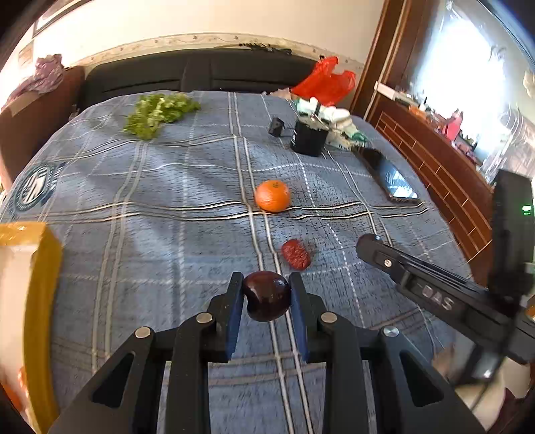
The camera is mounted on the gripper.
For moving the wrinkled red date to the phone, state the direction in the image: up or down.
up
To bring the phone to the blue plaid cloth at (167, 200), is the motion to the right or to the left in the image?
left
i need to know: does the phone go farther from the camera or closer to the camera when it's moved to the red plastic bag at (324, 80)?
farther
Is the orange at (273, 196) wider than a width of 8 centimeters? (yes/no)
no
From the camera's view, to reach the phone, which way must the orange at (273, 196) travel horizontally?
right
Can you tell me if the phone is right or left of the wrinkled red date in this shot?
right
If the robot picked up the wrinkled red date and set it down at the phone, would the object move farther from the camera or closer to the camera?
farther
